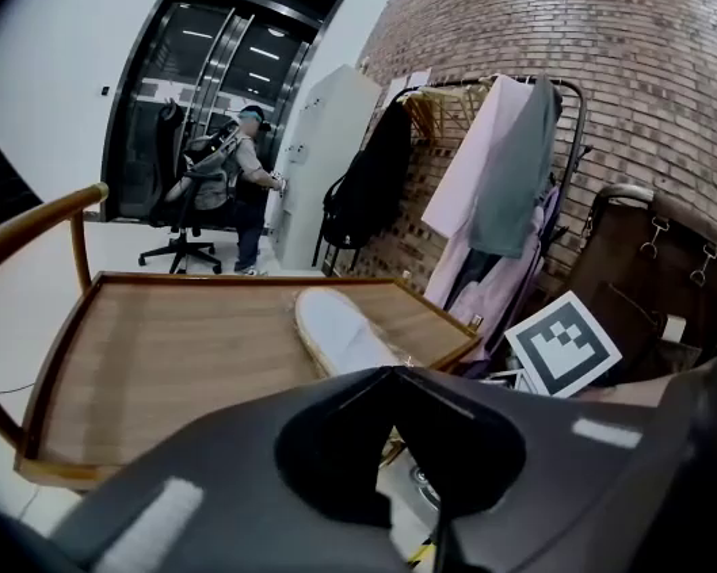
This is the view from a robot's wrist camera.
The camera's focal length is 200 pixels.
1. Which one is more distant from the lens: pixel (438, 151) or pixel (278, 371)?
Pixel (438, 151)
2. Which is nearer in depth, pixel (504, 174) or pixel (205, 271)?
Pixel (504, 174)
3. between pixel (300, 113) and pixel (354, 117) which is further from camera
Pixel (300, 113)
4. Tell me the distance from the camera to pixel (529, 156).
About 30.1cm
5. From pixel (504, 174), how far is pixel (278, 371)?
About 53.9cm
